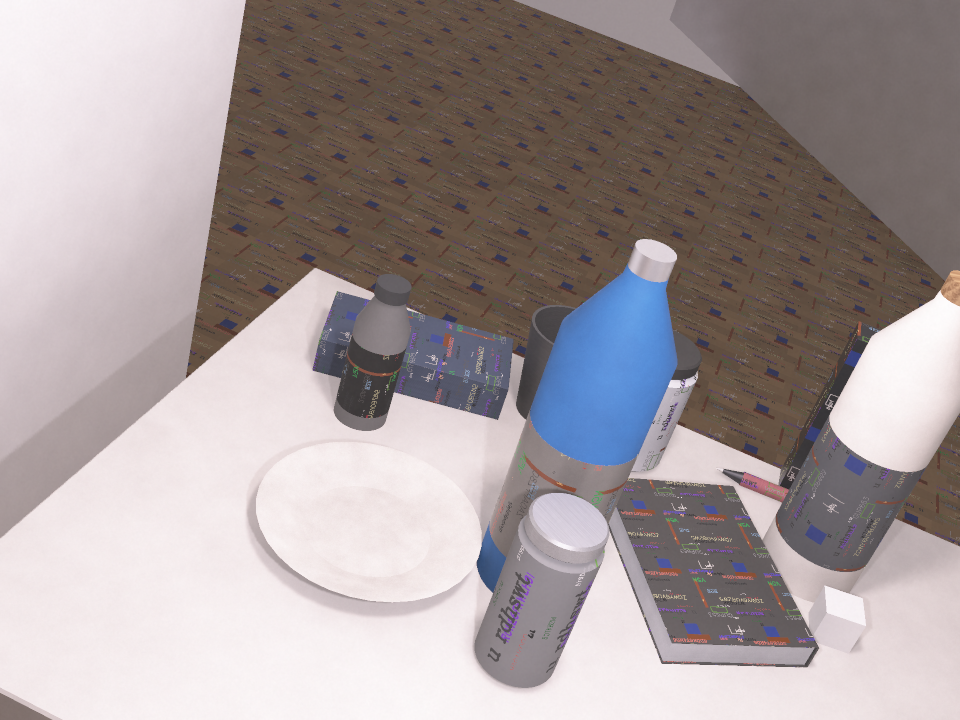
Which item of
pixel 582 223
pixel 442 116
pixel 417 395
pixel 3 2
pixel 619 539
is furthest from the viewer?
pixel 442 116

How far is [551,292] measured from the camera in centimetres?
335.7

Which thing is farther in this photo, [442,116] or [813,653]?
[442,116]

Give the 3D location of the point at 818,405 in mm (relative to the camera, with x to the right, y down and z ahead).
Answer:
(322, 43, 1133)

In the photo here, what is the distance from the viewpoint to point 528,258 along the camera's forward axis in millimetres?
3487

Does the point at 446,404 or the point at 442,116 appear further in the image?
the point at 442,116

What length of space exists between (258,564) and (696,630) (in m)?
0.346

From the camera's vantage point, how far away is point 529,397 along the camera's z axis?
44.90 inches

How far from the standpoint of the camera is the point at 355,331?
1.033 meters

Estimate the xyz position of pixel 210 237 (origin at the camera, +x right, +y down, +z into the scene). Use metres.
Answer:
(-0.705, -0.320, 3.115)

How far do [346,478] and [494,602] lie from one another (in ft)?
0.681

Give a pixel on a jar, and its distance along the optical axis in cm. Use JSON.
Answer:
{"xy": [541, 589], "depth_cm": 81.5}

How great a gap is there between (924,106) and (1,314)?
12.988 ft

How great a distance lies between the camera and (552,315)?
3.786ft

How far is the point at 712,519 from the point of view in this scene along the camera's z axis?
106.3 centimetres

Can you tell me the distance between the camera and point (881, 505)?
98.3 centimetres

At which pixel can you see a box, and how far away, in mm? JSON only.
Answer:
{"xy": [430, 359], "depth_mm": 1128}

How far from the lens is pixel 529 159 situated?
407.9 cm

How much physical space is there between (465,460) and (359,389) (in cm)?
11.7
